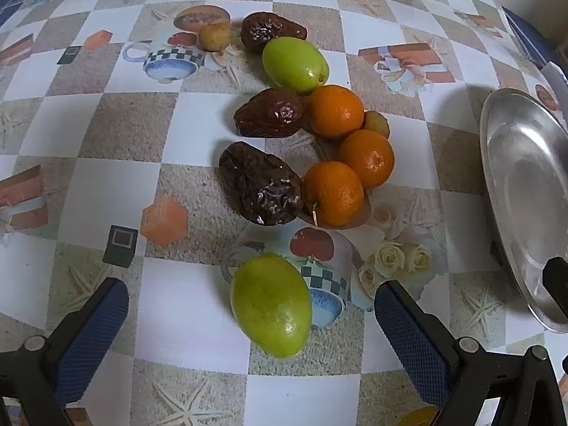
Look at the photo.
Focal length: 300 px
In standard image coordinates, where y grows downward, which of the green fruit at (293, 63) or the small orange at (365, 150) has the smaller y value?
Answer: The green fruit
If the small orange at (365, 150) got shoved away from the dark wrinkled date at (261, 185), would it move to the right from the camera's view?
Answer: Yes
Exchanging the dark wrinkled date with the small orange at (365, 150), does the dark wrinkled date travel toward the image's left or right side?
Answer: Right
Sweeping your gaze up the frame from its lower edge, which would you notice first, the green fruit at (293, 63) or the dark wrinkled date?
Answer: The dark wrinkled date
